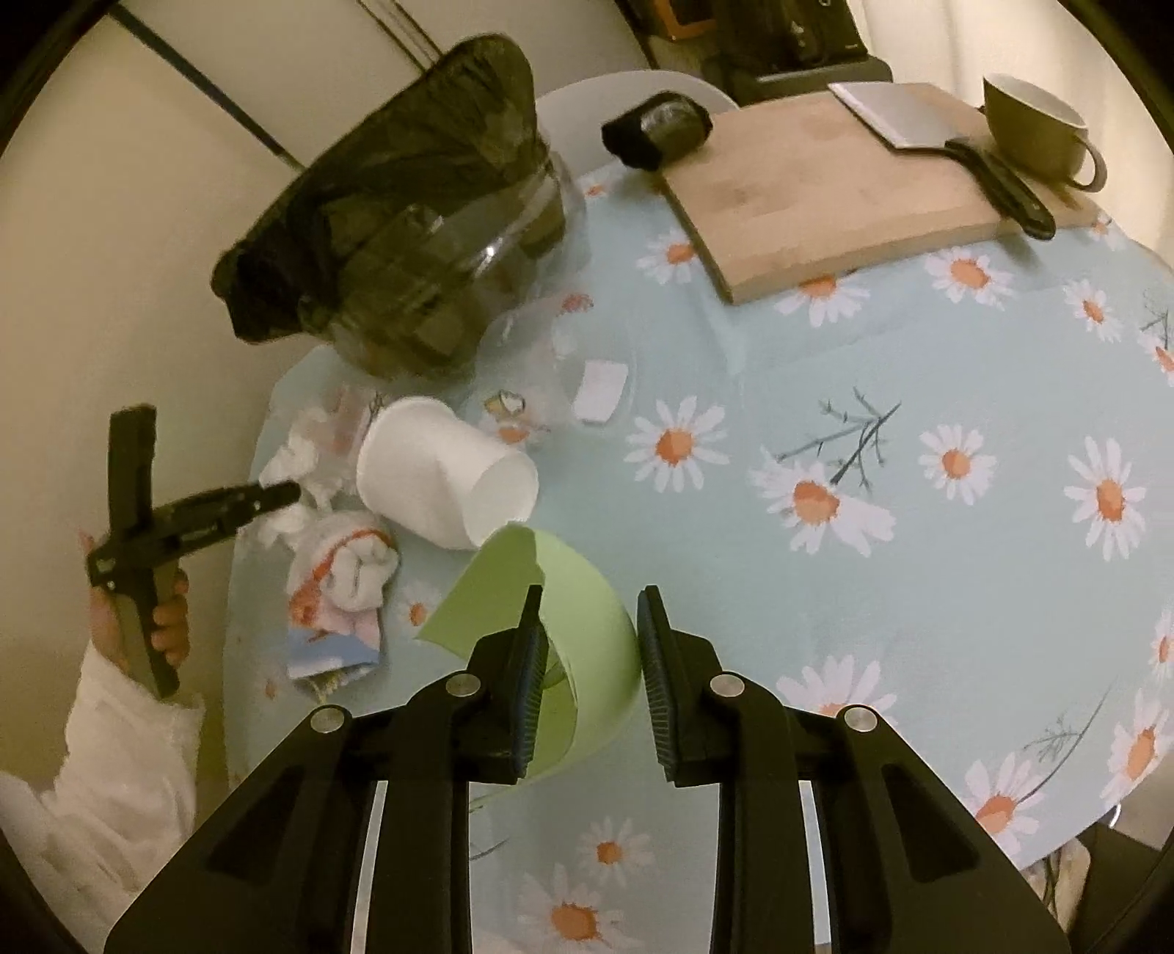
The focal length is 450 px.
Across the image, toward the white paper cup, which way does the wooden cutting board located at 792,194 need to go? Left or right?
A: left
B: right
A
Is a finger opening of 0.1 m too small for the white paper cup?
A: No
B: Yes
A
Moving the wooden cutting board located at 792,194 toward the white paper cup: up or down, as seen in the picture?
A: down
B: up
A
